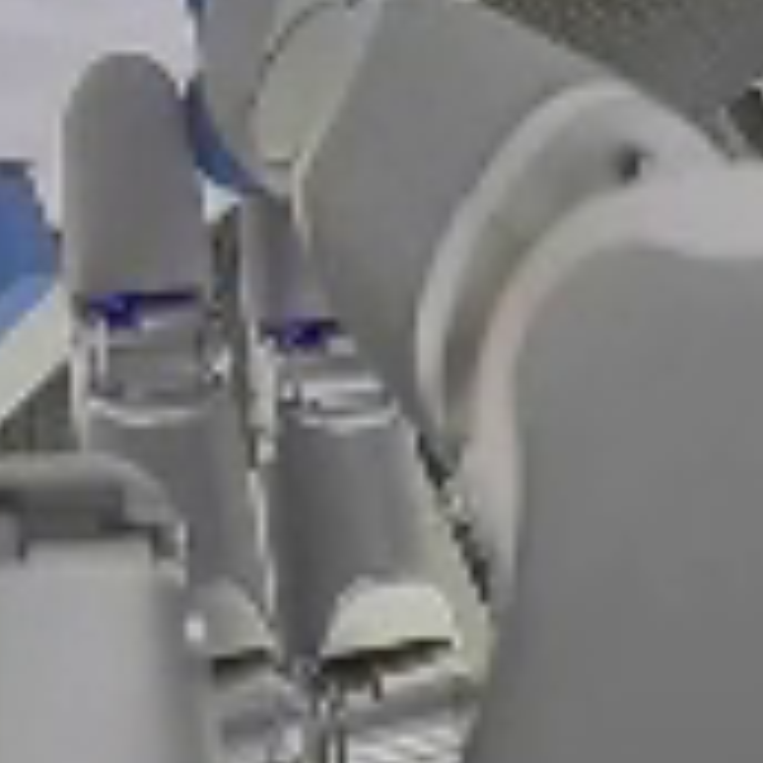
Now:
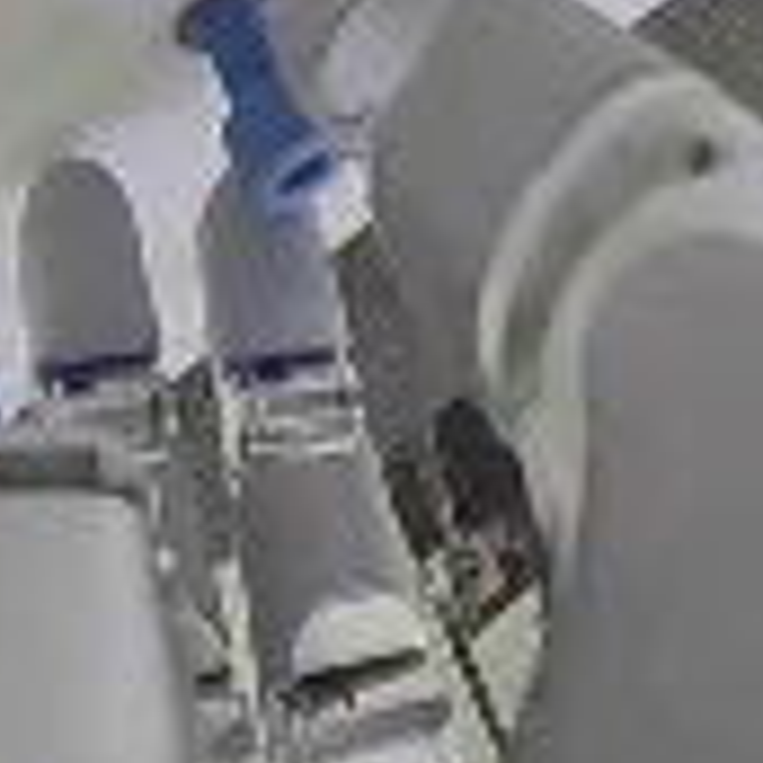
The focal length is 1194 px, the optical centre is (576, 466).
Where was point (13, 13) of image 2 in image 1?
out of view
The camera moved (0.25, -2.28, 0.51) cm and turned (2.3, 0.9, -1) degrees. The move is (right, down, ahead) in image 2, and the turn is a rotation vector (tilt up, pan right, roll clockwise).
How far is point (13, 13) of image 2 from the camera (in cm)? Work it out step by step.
Match in image 1: out of view, so can't triangulate
Depth ~ 11.0 cm
